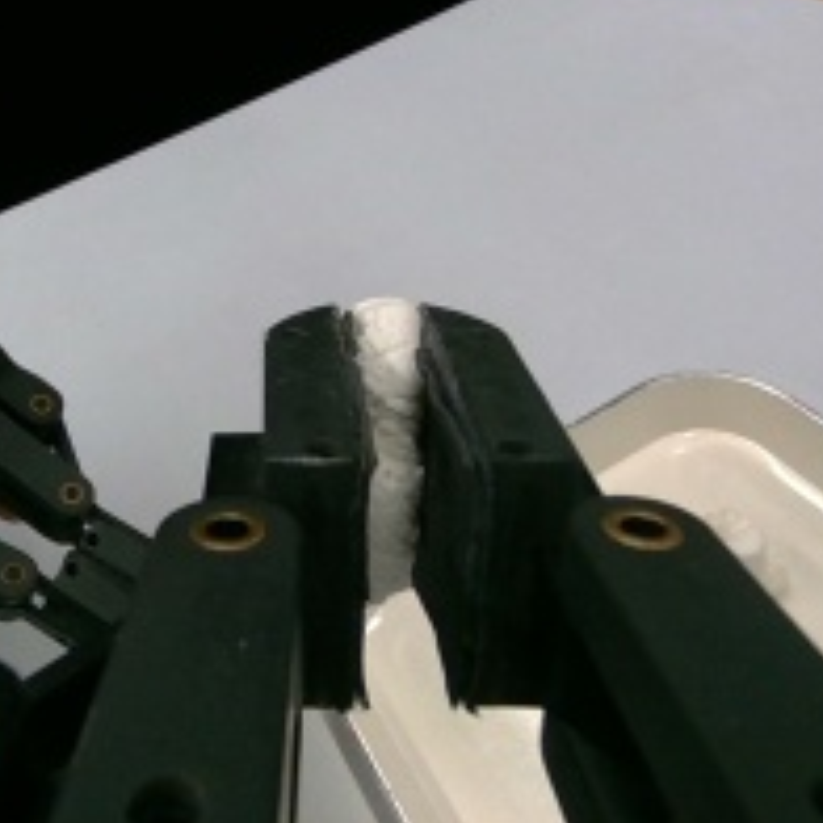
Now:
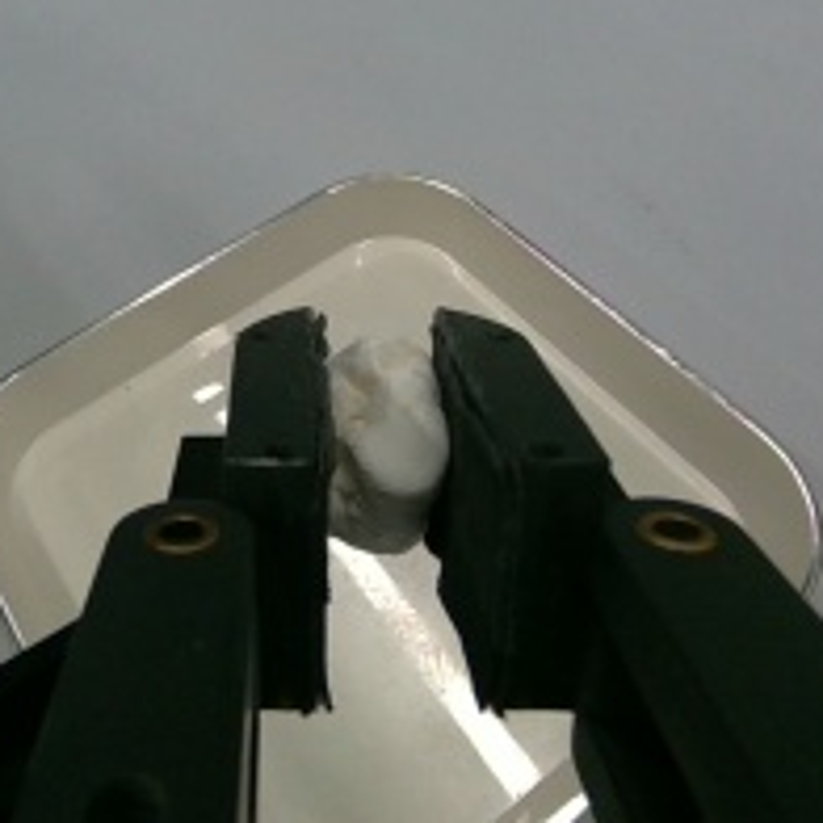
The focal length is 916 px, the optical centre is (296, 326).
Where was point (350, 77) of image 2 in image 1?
[643, 275]
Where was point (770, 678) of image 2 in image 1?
on the gripper
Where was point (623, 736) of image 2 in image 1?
on the gripper
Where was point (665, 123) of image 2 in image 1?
out of view
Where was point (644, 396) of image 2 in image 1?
out of view
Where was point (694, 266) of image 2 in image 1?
out of view
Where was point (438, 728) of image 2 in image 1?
out of view
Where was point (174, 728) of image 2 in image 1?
on the gripper
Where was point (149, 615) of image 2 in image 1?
on the gripper
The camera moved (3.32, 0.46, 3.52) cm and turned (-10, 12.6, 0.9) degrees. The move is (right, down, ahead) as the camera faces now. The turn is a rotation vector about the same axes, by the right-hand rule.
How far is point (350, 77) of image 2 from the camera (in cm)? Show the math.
Match in image 1: (643, 275)
Lens distortion: small
Without the rotation = (643, 275) rotated by (10, -12.6, -0.9) degrees = (430, 115)
Disparity in x = 430 - 350 = 80 px
Pixels from centre = 430 - 296 = 134 px
Depth = (focal length * move right - pixels from centre * move ahead) / disparity = (916 * 3.32 - 134 * 3.52) / 80 = (3041.12 - 471.68) / 80 = 2569.44 / 80 = 32.1 cm
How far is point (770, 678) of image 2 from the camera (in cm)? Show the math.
Match in image 1: it moves with the camera, so can't triangulate
Estimated depth ≈ 5.4 cm
